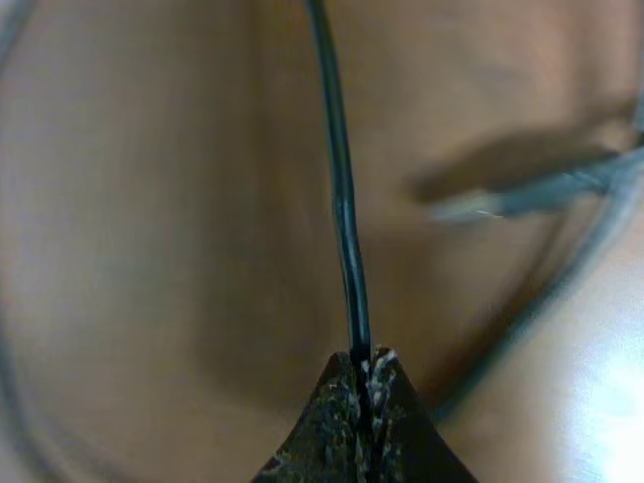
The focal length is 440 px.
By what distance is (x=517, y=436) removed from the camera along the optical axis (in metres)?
0.098

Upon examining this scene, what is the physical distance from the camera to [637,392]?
89 mm

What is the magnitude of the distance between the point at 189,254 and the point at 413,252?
6.6 cm

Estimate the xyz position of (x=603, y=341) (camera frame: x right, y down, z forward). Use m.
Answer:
(0.062, 0.022, 0.092)

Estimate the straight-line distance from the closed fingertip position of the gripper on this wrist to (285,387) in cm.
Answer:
3.1

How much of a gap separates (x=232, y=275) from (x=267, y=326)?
0.69 inches

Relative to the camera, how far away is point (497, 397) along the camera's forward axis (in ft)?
0.327

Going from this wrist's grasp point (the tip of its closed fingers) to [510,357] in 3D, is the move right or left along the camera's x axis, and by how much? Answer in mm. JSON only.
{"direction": "right", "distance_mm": 37}

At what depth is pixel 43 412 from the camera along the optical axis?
152 mm

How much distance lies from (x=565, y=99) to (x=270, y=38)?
7.9 cm

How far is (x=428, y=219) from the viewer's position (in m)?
0.105

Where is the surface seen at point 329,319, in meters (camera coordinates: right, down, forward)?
(0.002, 0.021, 0.115)

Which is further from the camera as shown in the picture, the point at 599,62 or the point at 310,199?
the point at 310,199

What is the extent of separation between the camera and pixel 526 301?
0.097 metres

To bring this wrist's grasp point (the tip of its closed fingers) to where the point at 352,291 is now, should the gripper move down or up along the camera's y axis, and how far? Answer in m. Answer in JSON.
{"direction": "up", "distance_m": 0.021}

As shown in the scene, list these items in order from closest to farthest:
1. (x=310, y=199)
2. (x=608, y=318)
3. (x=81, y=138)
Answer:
(x=608, y=318)
(x=310, y=199)
(x=81, y=138)

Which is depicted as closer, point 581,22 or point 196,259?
point 581,22

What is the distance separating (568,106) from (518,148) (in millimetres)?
14

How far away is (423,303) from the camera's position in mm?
106

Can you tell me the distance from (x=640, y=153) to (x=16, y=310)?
0.625 ft

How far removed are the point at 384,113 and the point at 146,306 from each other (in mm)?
90

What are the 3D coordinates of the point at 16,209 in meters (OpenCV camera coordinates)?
(-0.104, -0.011, 0.156)

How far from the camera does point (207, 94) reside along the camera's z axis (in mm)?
128

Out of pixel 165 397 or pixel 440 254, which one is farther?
pixel 165 397

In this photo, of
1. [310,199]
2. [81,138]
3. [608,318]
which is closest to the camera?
[608,318]

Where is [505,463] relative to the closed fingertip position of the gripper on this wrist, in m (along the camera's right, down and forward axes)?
(0.036, 0.018, 0.004)

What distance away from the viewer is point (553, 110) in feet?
0.312
